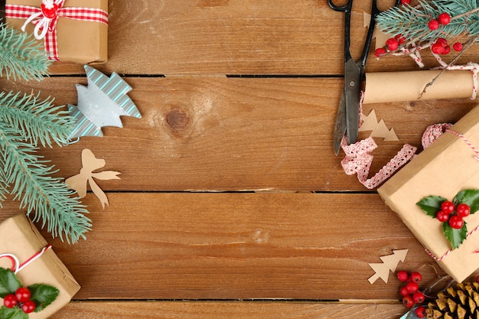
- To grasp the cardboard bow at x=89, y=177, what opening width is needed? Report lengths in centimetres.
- 5.4 centimetres
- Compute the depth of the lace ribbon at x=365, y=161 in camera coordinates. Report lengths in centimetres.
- 61.7 centimetres
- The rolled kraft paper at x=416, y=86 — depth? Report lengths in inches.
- 23.7 inches
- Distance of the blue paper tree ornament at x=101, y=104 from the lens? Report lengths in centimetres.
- 61.1 centimetres
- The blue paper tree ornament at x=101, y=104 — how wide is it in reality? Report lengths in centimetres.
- 5.9 centimetres
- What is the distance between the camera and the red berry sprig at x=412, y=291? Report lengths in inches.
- 24.7 inches
